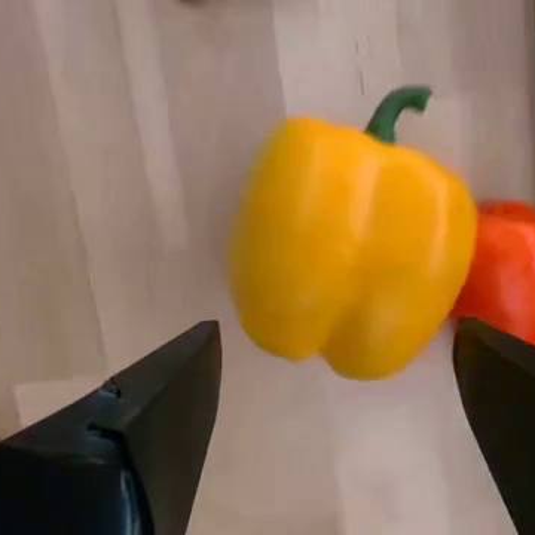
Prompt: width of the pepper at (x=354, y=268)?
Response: 76 mm

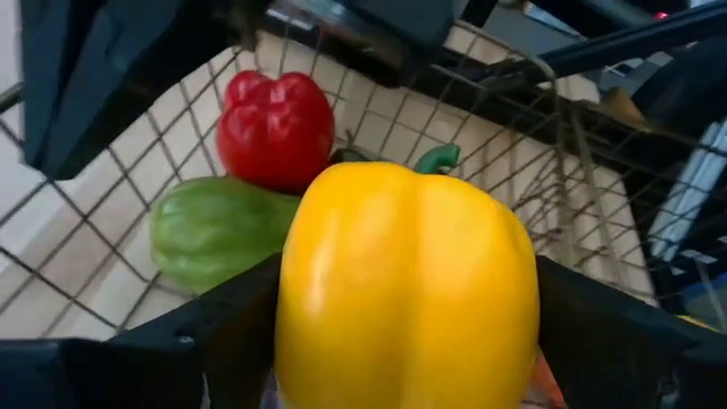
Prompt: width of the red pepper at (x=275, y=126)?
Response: 68 mm

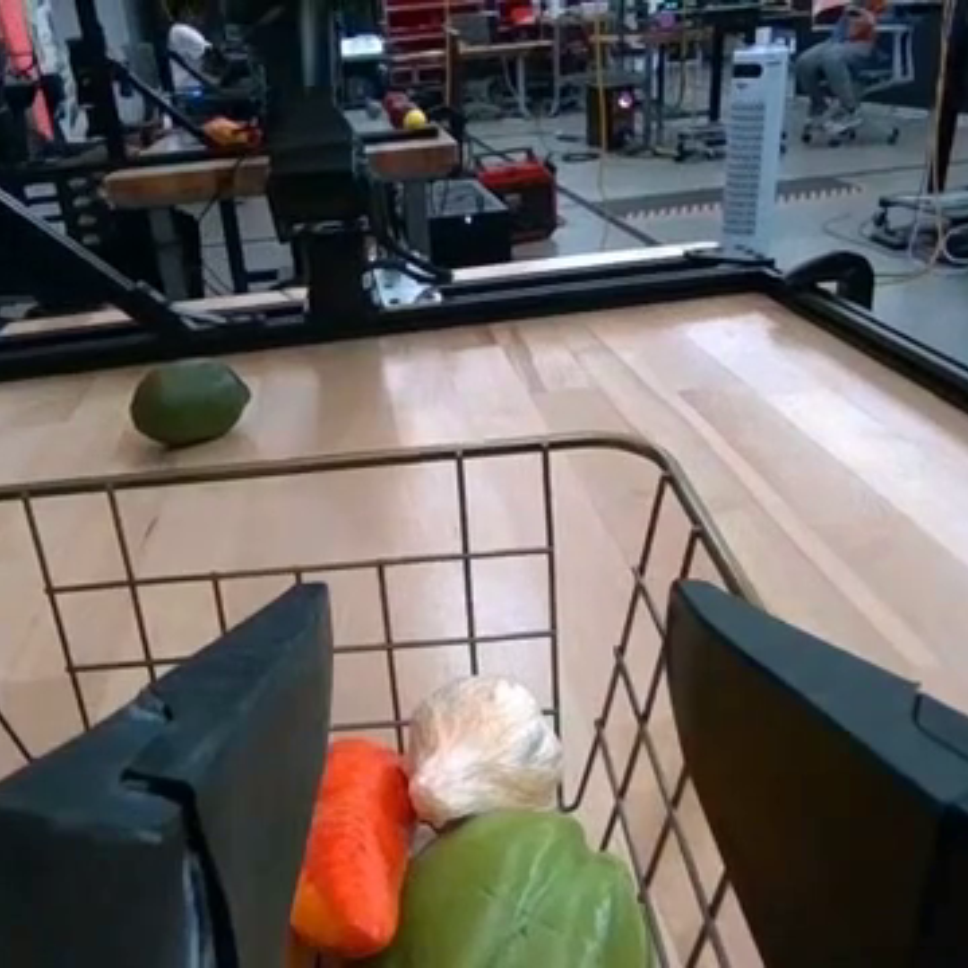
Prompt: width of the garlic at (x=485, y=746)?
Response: 41 mm

